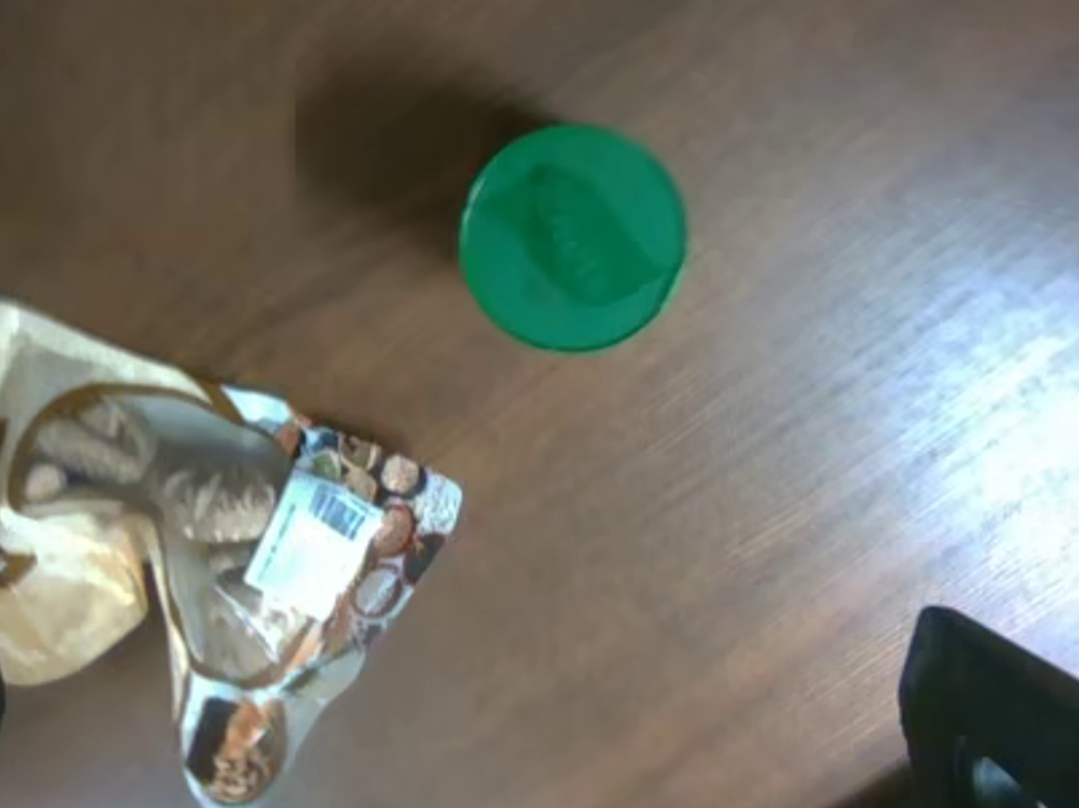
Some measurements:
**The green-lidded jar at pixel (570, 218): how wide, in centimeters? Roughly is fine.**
About 6 centimeters.

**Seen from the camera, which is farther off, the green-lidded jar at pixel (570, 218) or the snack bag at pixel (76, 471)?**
The snack bag, by depth.

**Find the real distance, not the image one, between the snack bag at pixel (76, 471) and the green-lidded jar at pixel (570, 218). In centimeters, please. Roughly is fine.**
Looks like 20 centimeters.

